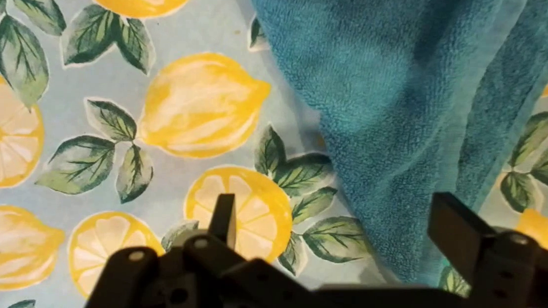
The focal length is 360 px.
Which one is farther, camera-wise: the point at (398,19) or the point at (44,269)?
the point at (44,269)
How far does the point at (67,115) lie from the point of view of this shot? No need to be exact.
0.24 metres
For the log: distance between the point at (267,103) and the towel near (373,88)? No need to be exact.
0.07 metres
